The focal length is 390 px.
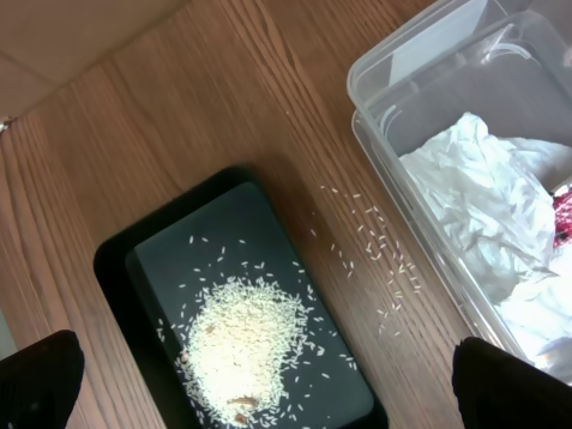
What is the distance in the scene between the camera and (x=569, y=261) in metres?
0.305

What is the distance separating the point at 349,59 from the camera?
384mm

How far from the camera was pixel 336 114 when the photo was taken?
0.383 meters

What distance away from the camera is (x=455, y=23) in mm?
301

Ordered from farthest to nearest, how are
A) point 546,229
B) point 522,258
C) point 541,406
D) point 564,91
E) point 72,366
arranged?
1. point 564,91
2. point 546,229
3. point 522,258
4. point 72,366
5. point 541,406

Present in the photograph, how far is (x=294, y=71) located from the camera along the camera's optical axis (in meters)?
0.392

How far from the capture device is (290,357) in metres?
0.373

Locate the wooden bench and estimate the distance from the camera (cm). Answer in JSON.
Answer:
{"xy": [162, 108], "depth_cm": 41.4}

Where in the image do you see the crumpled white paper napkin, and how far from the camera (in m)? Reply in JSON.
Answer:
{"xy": [485, 203], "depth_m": 0.299}

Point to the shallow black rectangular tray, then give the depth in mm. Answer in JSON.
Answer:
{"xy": [126, 255], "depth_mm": 406}

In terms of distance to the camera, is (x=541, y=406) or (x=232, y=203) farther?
(x=232, y=203)

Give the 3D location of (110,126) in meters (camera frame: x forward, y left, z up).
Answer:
(0.423, 0.194, 0.098)

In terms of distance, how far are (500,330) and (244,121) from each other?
0.942 ft

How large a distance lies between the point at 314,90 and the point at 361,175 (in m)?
0.097

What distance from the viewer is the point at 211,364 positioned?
0.386 meters

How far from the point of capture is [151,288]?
0.401 meters

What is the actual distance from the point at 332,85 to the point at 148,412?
38.4 cm

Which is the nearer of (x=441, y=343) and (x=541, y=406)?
(x=541, y=406)

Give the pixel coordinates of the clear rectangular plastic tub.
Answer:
(509, 71)

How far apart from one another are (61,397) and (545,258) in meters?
0.303

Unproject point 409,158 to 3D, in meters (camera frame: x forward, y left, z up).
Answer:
(0.347, -0.108, 0.049)
